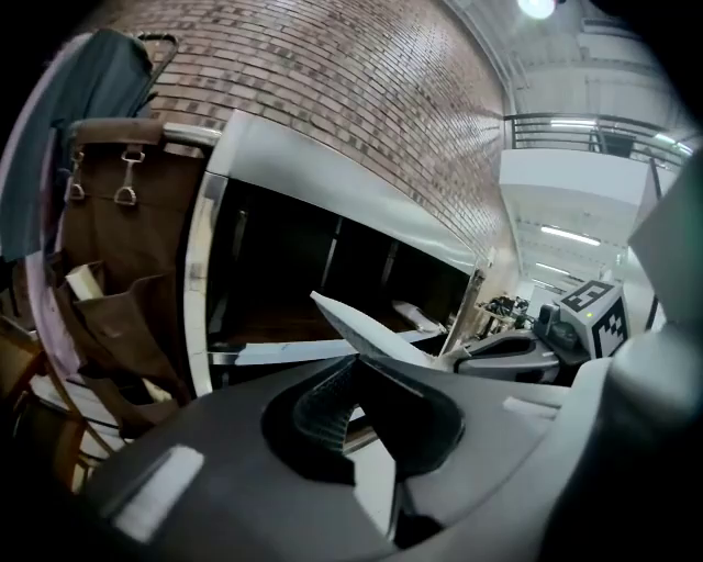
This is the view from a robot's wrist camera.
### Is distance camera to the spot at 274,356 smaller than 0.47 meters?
yep

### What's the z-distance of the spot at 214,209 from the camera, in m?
Its depth is about 0.136 meters.

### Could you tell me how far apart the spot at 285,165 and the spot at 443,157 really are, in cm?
Best guess: 137.6 centimeters.

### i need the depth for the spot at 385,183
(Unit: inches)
About 9.4 inches.

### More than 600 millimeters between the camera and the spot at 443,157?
yep

